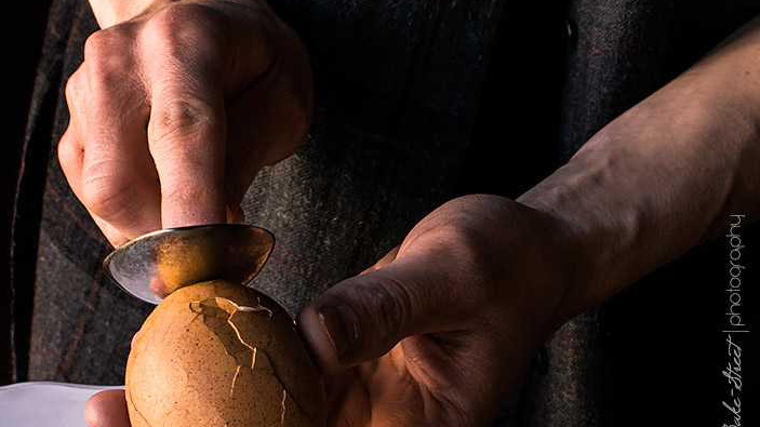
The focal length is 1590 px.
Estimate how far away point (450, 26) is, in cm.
48.7
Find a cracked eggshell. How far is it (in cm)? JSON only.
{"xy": [225, 401], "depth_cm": 37.6}
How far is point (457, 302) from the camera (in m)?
0.39
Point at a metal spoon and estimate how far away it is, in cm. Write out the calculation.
Location: (188, 257)
Opposite edges: (107, 271), (272, 243)
Span in pixels = sqrt((272 - 107)^2 + (271 - 243)^2) = 167 px
Actual span: about 4.0 cm
Distance from the camera = focal length * actual span / span in pixels = 1590 * 4.0 / 167 = 38.1 cm
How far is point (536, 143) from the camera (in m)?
0.53
